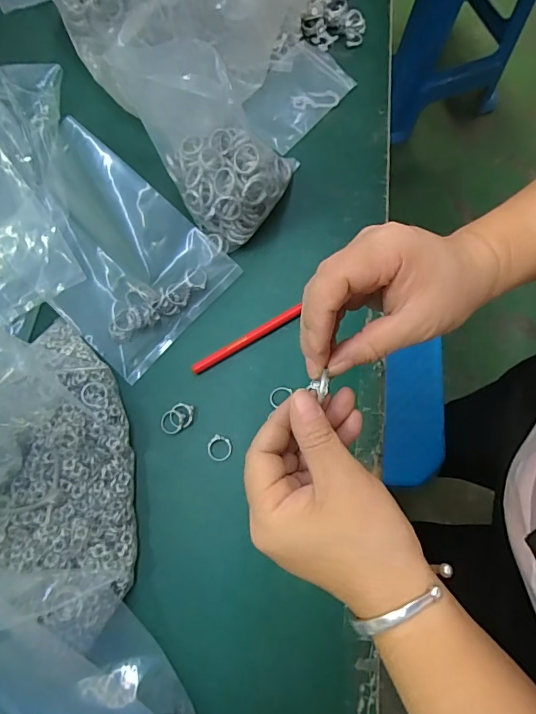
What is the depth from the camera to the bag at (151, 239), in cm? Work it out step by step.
Edges: (61, 122), (231, 285)
Physical size parallel to the image plane ≈ 21.5 cm
Apparent size = sqrt((231 - 61)^2 + (285 - 122)^2) = 236 px
Focal length ≈ 450 px
Distance from the camera = focal length * physical size / apparent size = 450 * 21.5 / 236 = 41.0 cm
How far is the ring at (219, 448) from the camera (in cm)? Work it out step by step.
Edges: (218, 434), (218, 462)
Physical size parallel to the image plane ≈ 2.5 cm
Apparent size = 462 - 434 = 28 px
Distance from the camera = focal length * physical size / apparent size = 450 * 2.5 / 28 = 40.2 cm
